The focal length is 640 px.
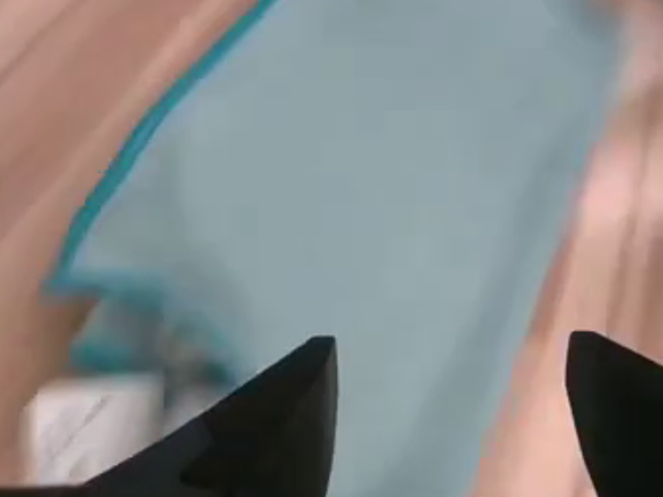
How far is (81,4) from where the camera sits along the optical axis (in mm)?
248

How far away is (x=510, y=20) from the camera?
1.238ft

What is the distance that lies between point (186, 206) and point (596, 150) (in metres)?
0.26

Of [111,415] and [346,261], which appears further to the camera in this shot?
[346,261]

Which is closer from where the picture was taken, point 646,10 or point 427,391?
point 427,391

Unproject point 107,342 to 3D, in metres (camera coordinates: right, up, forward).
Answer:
(-0.073, -0.031, 0.216)

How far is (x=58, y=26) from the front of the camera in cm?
24.0

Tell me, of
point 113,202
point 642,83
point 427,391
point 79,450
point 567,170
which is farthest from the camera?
point 642,83

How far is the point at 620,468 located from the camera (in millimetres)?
83

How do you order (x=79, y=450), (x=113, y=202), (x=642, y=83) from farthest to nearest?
1. (x=642, y=83)
2. (x=113, y=202)
3. (x=79, y=450)

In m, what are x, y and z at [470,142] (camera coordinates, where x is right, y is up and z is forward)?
(0.073, 0.055, 0.328)

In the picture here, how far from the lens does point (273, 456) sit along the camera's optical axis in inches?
2.73

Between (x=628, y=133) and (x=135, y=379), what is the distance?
0.34 m

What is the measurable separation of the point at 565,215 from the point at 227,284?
0.20 m

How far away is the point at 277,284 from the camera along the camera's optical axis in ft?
0.82

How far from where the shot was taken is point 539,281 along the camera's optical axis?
0.32 metres

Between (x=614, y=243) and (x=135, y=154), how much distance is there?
269 millimetres

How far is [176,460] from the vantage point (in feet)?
0.21

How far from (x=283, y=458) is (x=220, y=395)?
160 millimetres

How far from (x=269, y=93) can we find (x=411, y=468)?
16.7 centimetres

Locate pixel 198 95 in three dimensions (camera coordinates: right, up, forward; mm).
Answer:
(-52, 61, 259)

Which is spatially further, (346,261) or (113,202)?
(346,261)

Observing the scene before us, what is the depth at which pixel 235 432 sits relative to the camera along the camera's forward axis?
71 millimetres
